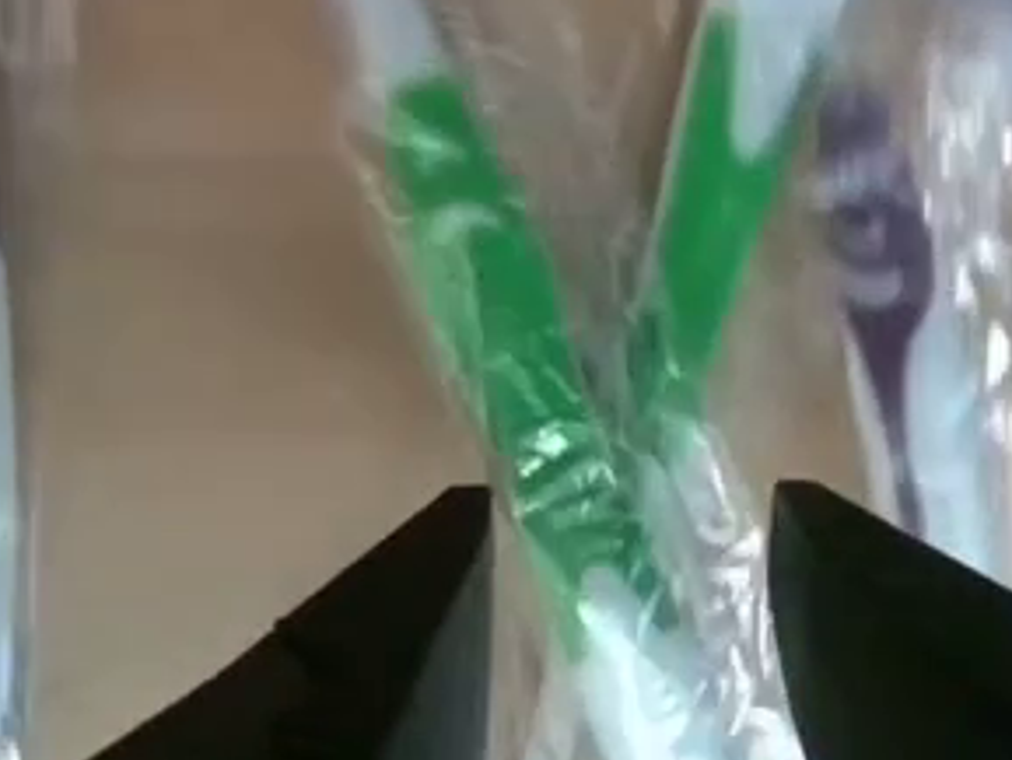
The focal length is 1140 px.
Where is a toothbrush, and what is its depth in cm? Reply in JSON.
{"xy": [477, 264], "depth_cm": 11.2}
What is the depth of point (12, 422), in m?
0.10
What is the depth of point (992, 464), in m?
0.14
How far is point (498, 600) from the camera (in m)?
0.12
